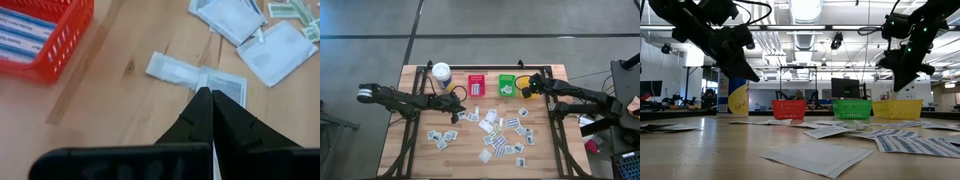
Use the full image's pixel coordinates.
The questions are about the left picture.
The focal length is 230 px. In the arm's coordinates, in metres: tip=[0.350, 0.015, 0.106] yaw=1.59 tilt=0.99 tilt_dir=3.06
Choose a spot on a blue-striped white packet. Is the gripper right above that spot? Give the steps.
Blue-striped white packet: at (9, 35)
Spot straight below the gripper: (187, 152)
Error right in the picture ≈ -0.172 m
Error up in the picture ≈ 0.095 m
Picture right, in the arm's axes = (cos(yaw), sin(yaw)) = (cos(1.59), sin(1.59)) = (-0.019, 1.000)
Picture up, in the arm's axes = (-sin(yaw), cos(yaw)) = (-1.000, -0.019)
Move = error right × picture right + error up × picture up = -0.172 × (-0.019, 1.000) + 0.095 × (-1.000, -0.019) = (-0.092, -0.174) m
New position = tip + move = (0.350, 0.015) + (-0.092, -0.174) = (0.258, -0.159) m
Length of the move = √((-0.092)² + (-0.174)²) = 0.197 m
Lined up (within 0.02 m)? 0.197 ≥ 0.02, so no
